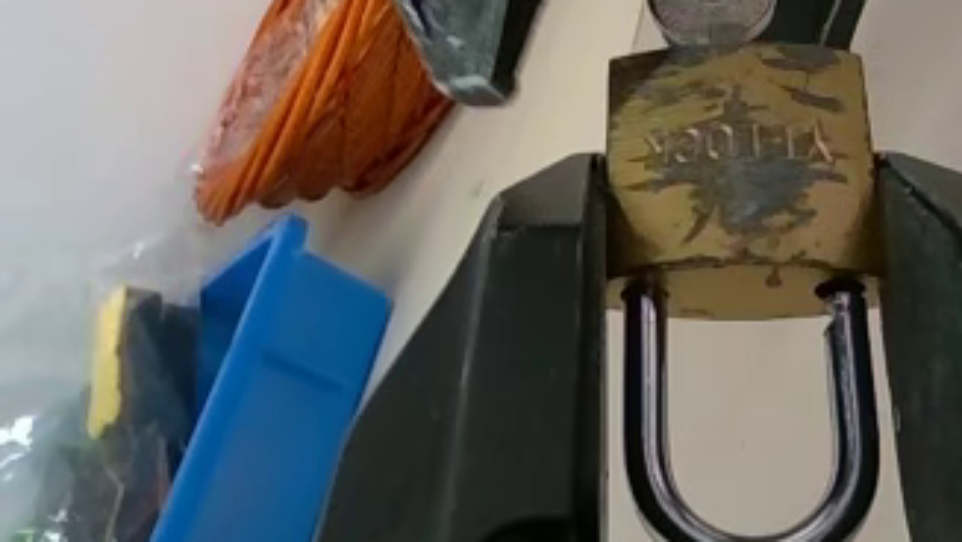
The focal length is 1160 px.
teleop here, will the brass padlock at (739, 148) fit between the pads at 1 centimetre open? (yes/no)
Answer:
no
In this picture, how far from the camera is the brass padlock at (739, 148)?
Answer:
9.7 centimetres
